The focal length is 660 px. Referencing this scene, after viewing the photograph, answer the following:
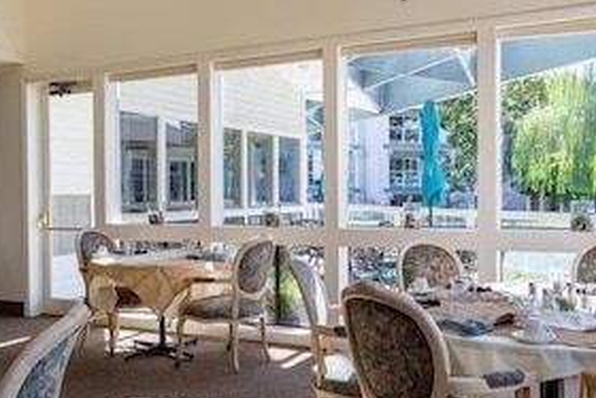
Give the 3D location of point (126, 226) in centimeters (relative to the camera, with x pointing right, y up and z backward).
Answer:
(-172, -27, -666)

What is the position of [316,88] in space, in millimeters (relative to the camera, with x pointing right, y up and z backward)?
(155, 966, -5744)

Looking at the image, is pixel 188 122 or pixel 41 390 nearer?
pixel 41 390

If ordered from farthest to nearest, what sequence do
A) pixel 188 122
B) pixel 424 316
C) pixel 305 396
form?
pixel 188 122 → pixel 305 396 → pixel 424 316

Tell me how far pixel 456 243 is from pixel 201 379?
7.01ft

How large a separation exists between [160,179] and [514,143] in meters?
3.45

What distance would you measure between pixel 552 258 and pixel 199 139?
3238 mm

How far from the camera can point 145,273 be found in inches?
204

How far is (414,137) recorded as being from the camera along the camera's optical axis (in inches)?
217

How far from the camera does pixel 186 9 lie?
6009 mm

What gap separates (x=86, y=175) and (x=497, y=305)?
17.3 ft

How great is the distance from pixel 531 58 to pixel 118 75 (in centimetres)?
392

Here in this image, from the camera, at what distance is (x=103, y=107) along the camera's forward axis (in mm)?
6669

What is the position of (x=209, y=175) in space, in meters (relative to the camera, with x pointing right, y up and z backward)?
(-0.83, 0.22, -6.20)

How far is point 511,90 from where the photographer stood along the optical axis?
5.00m

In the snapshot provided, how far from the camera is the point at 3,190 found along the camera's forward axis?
712 centimetres

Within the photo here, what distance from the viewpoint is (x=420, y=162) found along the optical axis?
5465mm

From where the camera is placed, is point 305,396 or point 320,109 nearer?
point 305,396

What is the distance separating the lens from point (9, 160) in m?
7.11

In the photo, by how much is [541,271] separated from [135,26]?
4224 mm

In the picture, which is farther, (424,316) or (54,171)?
(54,171)

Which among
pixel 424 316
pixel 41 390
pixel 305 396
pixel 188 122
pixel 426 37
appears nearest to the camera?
pixel 41 390

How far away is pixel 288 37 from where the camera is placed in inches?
219
